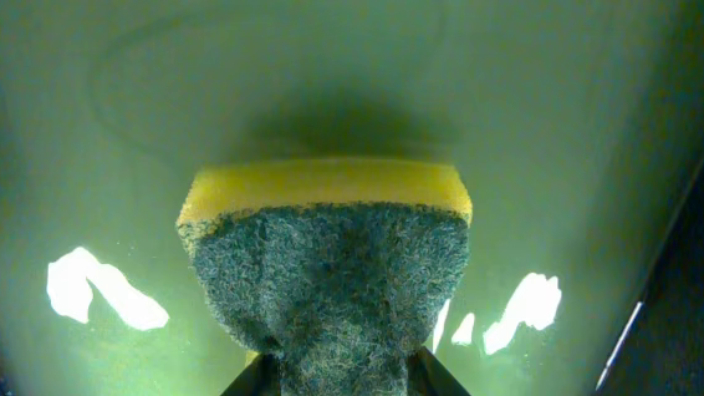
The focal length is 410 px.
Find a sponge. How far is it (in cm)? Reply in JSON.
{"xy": [326, 238], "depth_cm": 7.2}
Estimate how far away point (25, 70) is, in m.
0.080
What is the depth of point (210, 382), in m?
0.120
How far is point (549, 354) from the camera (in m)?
0.112
